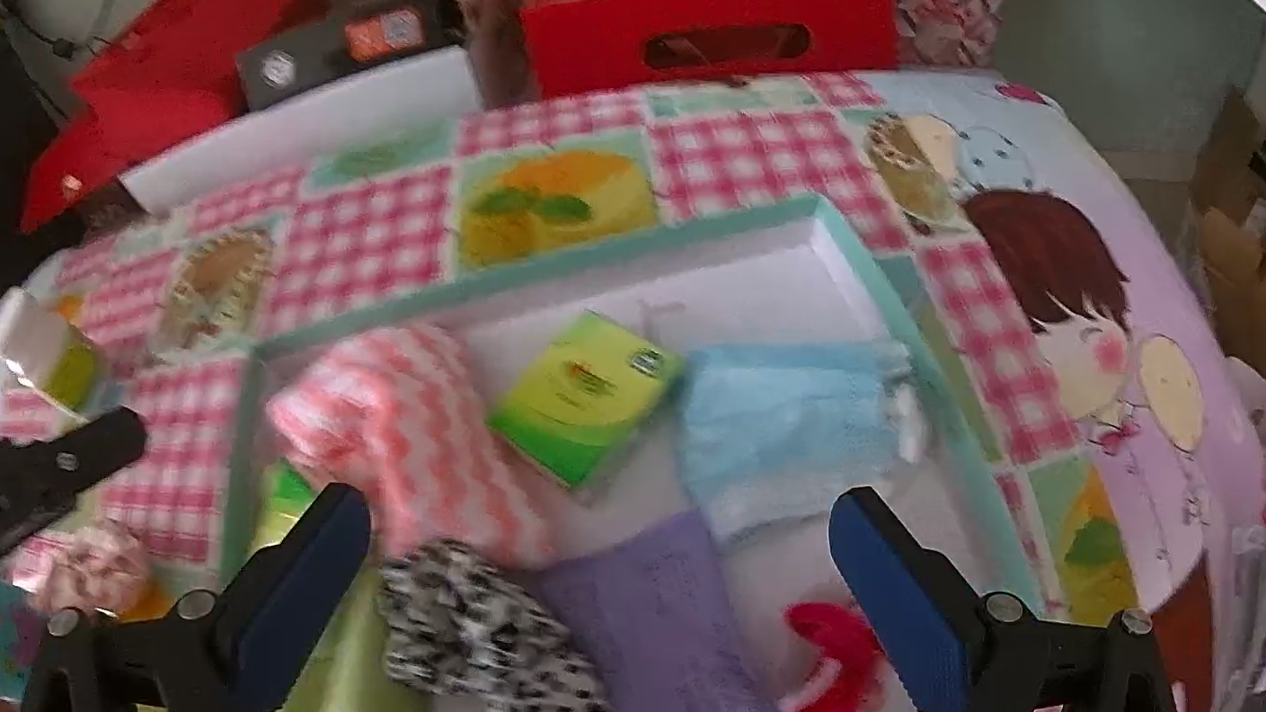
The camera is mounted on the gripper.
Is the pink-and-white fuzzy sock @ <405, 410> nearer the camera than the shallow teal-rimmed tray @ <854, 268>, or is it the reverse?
the pink-and-white fuzzy sock
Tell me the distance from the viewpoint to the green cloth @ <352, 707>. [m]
0.141 m
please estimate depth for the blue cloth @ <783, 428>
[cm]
17.7 cm
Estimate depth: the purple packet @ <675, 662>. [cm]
14.8 cm
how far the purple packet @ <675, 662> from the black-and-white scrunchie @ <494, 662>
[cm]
5.5 cm
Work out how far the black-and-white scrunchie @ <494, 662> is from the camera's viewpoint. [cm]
13.9 cm
